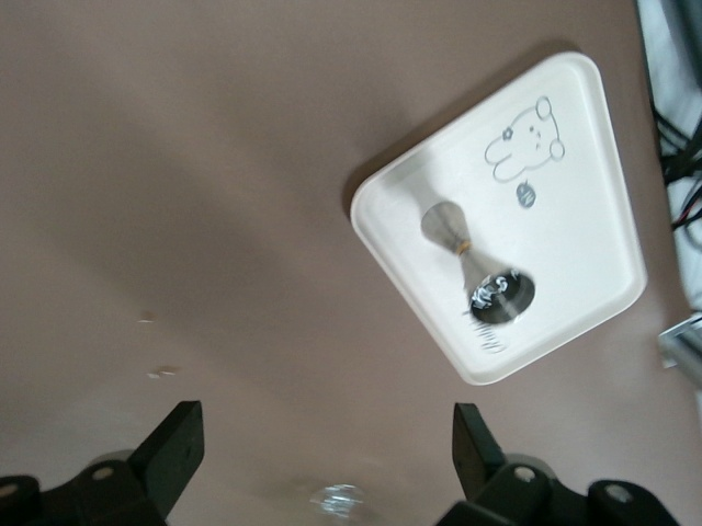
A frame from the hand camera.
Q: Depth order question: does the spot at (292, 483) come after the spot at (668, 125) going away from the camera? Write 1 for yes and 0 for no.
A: 1
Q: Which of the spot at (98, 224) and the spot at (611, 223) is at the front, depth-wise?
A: The spot at (98, 224).
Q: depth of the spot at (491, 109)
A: Around 328 millimeters.
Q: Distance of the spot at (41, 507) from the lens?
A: Around 99 millimeters.
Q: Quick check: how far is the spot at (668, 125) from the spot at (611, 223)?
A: Around 95 millimeters.
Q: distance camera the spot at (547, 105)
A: Around 335 millimeters.
